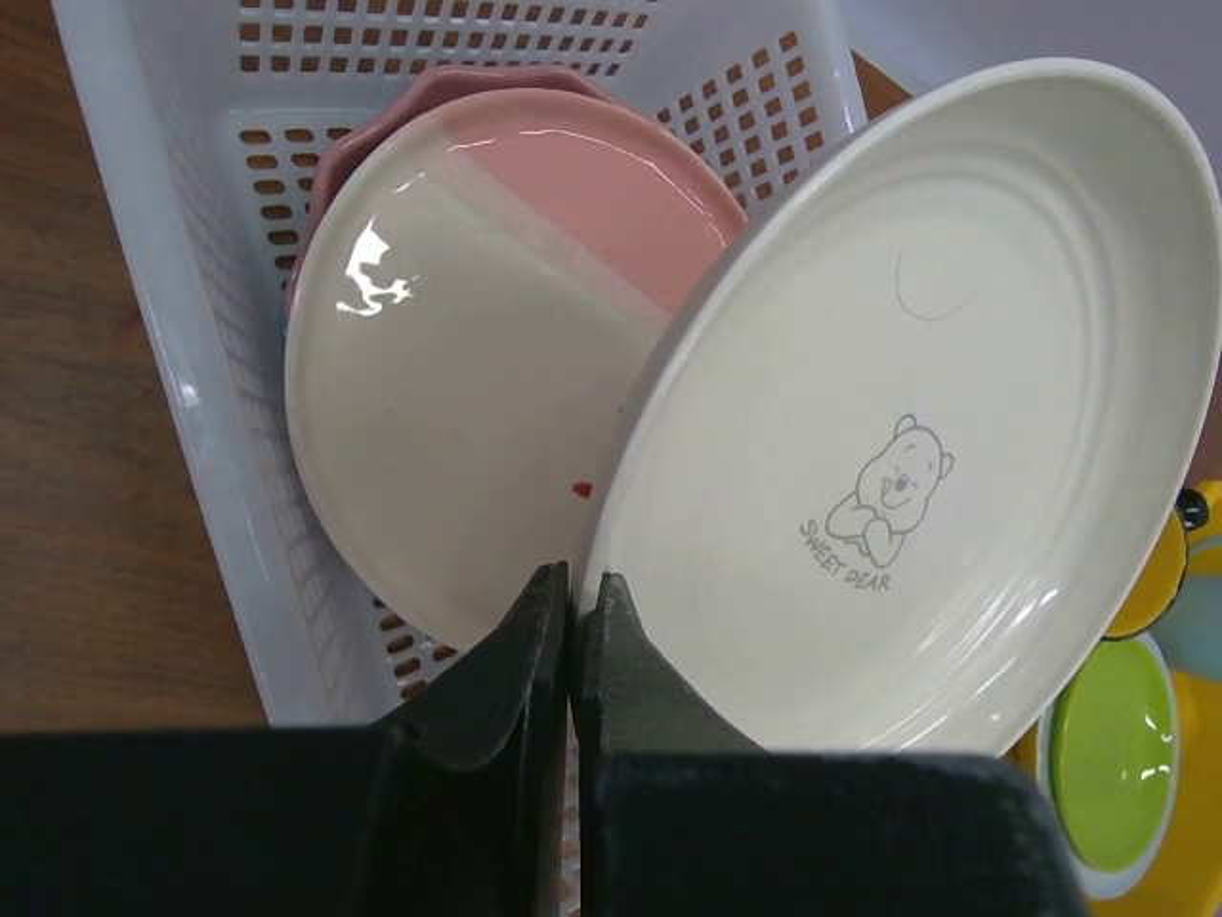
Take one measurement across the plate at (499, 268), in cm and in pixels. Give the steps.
Physical size ≈ 18.2 cm
Opposite edges: (353, 567), (597, 99)
Size in pixels = sqrt((597 - 353)^2 + (567 - 99)^2) = 528 px
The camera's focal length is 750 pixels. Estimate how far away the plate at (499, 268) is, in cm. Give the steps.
Distance = focal length * physical size / size in pixels = 750 * 18.2 / 528 = 25.9 cm
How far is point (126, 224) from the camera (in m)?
0.167
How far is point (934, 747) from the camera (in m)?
0.217
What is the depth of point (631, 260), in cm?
28.0
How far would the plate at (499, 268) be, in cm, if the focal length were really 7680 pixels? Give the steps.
Distance = focal length * physical size / size in pixels = 7680 * 18.2 / 528 = 264.7 cm
